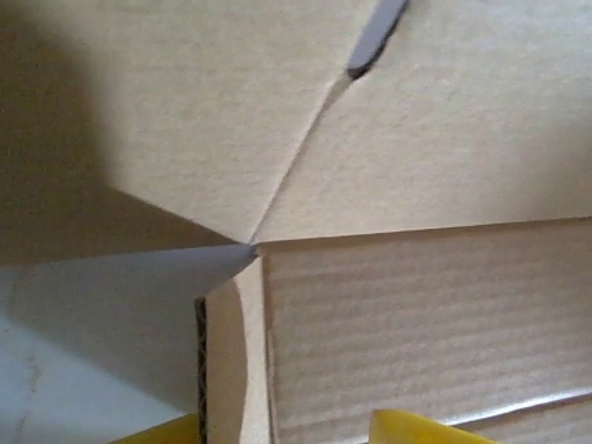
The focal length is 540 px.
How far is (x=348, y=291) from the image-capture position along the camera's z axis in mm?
118

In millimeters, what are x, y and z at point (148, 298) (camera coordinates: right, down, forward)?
(-29, 15, 106)

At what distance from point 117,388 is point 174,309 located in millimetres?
19

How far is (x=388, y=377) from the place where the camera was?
123 millimetres

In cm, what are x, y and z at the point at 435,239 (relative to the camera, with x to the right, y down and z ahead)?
(3.3, 0.4, 12.7)

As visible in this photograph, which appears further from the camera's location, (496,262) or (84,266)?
(496,262)

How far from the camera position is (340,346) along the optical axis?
0.385 feet

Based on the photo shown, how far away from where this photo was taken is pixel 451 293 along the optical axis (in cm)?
13.1

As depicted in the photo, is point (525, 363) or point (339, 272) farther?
point (525, 363)

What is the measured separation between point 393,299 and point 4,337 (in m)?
0.08

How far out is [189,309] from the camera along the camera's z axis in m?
0.11

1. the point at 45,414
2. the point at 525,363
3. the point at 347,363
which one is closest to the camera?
the point at 45,414

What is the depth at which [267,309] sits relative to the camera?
0.11 m

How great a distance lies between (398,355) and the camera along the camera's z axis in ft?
0.41

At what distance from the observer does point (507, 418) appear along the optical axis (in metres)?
0.14

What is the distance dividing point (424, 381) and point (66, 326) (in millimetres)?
81

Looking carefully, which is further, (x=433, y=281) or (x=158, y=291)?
(x=433, y=281)

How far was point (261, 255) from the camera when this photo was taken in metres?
0.11

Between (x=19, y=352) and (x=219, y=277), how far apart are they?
0.129ft

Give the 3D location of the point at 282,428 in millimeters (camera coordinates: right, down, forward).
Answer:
(-3, 43, 110)

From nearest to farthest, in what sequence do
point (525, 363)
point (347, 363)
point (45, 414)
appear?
1. point (45, 414)
2. point (347, 363)
3. point (525, 363)

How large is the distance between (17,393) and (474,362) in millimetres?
102
